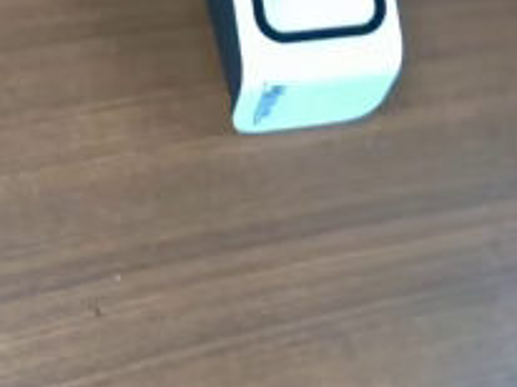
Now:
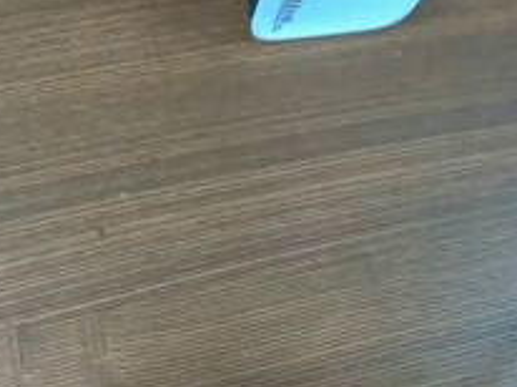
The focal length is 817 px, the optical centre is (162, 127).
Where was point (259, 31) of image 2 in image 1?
[240, 125]
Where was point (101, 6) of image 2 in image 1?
[96, 103]
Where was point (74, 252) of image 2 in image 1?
[71, 331]
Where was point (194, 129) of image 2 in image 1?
[182, 215]
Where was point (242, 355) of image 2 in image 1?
out of view
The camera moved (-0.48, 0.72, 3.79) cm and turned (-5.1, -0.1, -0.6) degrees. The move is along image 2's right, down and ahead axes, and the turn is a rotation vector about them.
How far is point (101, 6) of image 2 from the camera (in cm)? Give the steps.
Match in image 1: (96, 103)
Lens distortion: small
With the camera's turn undone = (96, 103) rotated by (5.1, 0.1, 0.6) degrees = (98, 29)
Parallax in y = 29 - 6 = 23 px
Pixels from centre = 29 - 127 = -98 px
Depth = (focal length * move down - pixels from centre * move ahead) / parallax = (817 * 0.72 - (-98) * 3.79) / 23 = (588.24 - (-371.42)) / 23 = 959.66 / 23 = 41.7 cm
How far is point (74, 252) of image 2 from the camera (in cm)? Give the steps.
Match in image 1: (71, 331)
Lens distortion: small
With the camera's turn undone = (71, 331) rotated by (5.1, 0.1, 0.6) degrees = (72, 254)
Parallax in x = 72 - 74 = -2 px, too small to triangulate
Depth ~ 37.1 cm
